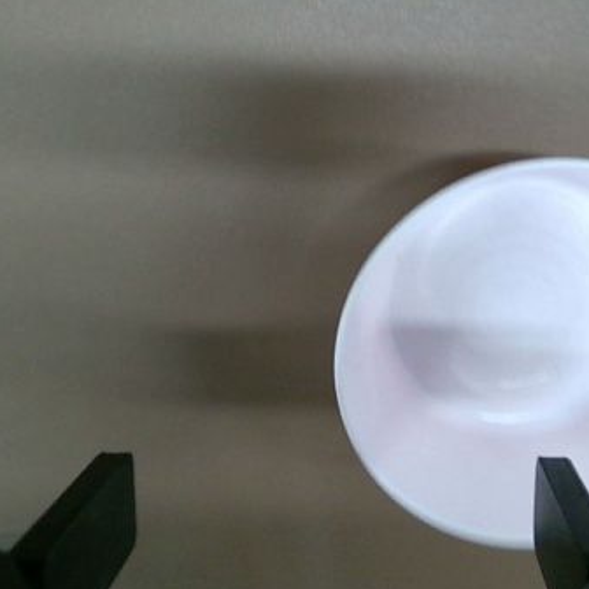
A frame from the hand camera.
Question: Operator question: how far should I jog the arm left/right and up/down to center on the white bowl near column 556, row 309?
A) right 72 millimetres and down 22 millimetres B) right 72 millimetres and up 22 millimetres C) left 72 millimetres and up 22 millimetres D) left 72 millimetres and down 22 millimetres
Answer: B

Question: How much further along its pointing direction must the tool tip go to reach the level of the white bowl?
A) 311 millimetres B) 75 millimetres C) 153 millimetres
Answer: B

